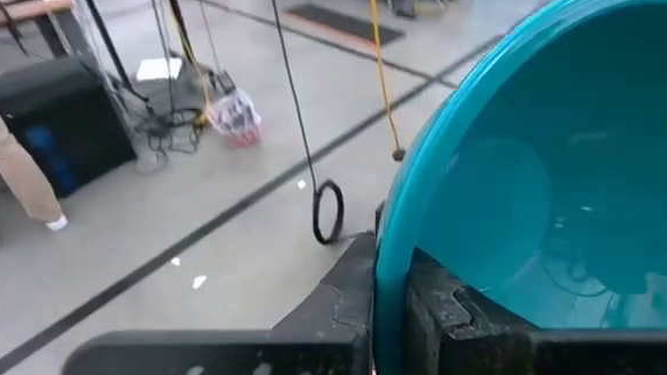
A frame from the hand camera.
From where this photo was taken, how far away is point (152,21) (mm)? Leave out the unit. 3541
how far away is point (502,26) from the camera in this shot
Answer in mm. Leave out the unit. 3479
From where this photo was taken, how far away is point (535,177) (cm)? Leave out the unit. 13.0
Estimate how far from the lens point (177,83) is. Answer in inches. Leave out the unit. 109.3
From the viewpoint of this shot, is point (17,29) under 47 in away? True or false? False
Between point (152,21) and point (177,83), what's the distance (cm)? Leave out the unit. 122.5
